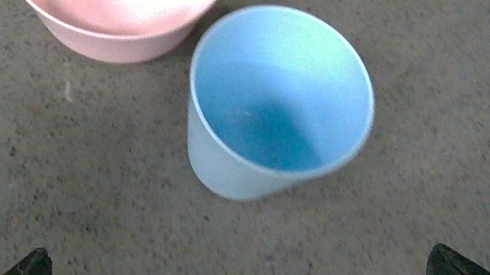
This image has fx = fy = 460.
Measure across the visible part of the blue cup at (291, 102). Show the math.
Physical size ≈ 7.6 cm
Edge pixels: (190, 102), (374, 102)
Size in pixels = 374 - 190 = 184 px
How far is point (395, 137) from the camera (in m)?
0.282
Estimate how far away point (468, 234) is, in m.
0.266
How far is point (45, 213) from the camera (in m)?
0.231
